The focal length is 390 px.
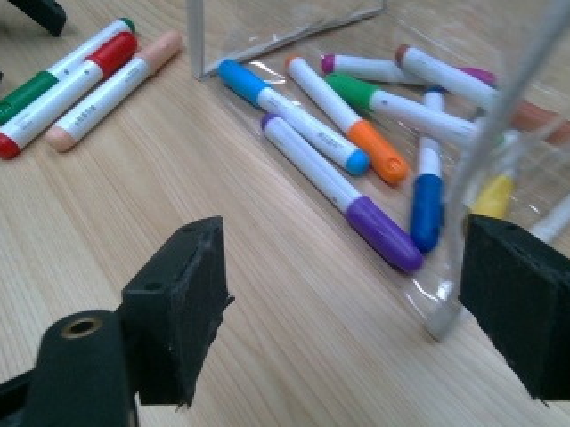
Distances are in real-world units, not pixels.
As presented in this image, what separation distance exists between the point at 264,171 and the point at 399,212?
8.4cm

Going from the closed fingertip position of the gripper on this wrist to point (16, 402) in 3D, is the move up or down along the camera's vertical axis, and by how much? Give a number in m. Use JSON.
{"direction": "down", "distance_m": 0.022}

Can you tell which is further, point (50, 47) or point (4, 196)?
point (50, 47)

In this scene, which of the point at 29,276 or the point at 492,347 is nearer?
the point at 492,347

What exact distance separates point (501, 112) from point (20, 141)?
0.26 meters

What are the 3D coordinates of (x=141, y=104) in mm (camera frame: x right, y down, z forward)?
(-99, -76, 276)

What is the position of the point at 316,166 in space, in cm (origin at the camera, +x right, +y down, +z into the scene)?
(1.8, -2.7, 22.1)

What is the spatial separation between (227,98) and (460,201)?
219 millimetres

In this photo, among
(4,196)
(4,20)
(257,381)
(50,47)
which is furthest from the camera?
(4,20)

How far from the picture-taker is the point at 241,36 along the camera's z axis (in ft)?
1.09

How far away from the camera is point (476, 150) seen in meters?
0.10

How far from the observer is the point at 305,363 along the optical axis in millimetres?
169

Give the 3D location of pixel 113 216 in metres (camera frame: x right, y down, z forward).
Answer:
(-0.093, 0.001, 0.218)

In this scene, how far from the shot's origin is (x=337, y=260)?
0.20m

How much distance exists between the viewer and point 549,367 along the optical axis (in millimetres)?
68

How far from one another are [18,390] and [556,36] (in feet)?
0.38

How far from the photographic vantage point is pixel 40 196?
22.6 centimetres

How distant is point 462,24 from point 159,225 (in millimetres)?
328

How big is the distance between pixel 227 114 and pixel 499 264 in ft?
0.72

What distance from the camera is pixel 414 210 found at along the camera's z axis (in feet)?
0.68

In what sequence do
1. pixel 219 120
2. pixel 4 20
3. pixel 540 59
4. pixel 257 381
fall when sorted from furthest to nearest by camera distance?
pixel 4 20, pixel 219 120, pixel 257 381, pixel 540 59

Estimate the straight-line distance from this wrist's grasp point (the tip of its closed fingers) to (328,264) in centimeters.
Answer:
9.0

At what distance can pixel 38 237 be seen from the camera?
209 mm

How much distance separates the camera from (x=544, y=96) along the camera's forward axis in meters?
0.28

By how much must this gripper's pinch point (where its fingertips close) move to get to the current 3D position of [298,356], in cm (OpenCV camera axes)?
(-1.0, 5.7, 6.0)

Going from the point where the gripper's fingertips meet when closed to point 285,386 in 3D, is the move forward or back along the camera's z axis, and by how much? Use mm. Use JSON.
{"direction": "forward", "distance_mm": 52}
